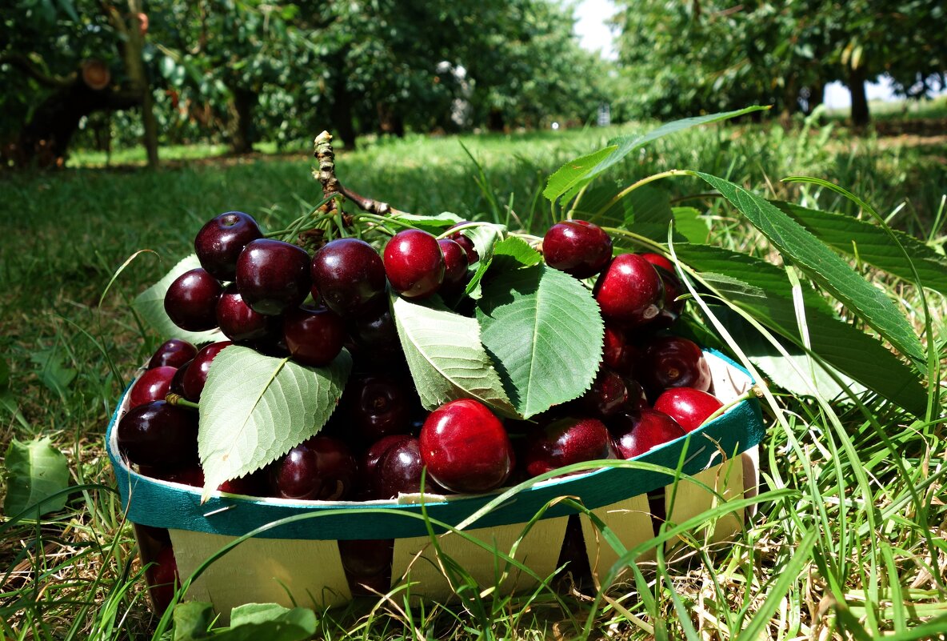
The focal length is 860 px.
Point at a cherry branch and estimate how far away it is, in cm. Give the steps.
Pixel: (338, 186)
Opposite edges: (314, 142), (378, 215)
Apparent span = √((378 - 314)² + (215 - 142)²) = 97 px
Real span ≈ 3.5 cm
Depth = focal length · real span / apparent span = 860 · 3.5 / 97 = 31.0 cm
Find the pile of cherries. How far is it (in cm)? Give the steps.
Pixel: (382, 387)
Opposite edges: (150, 368), (709, 373)
Apparent span = √((709 - 150)² + (373 - 368)²) = 559 px
Real span ≈ 17.8 cm
Depth = focal length · real span / apparent span = 860 · 17.8 / 559 = 27.4 cm
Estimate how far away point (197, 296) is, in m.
0.290
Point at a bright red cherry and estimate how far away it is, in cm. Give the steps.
Pixel: (466, 447)
Opposite edges: (433, 411), (500, 485)
Apparent span = √((500 - 433)² + (485 - 411)²) = 100 px
Real span ≈ 2.8 cm
Depth = focal length · real span / apparent span = 860 · 2.8 / 100 = 24.1 cm
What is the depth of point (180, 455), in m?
0.270
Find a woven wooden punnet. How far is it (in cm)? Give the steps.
Pixel: (481, 517)
Opposite edges: (145, 559), (756, 474)
Apparent span = √((756 - 145)² + (559 - 474)²) = 617 px
Real span ≈ 17.7 cm
Depth = focal length · real span / apparent span = 860 · 17.7 / 617 = 24.7 cm
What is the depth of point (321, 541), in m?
0.242
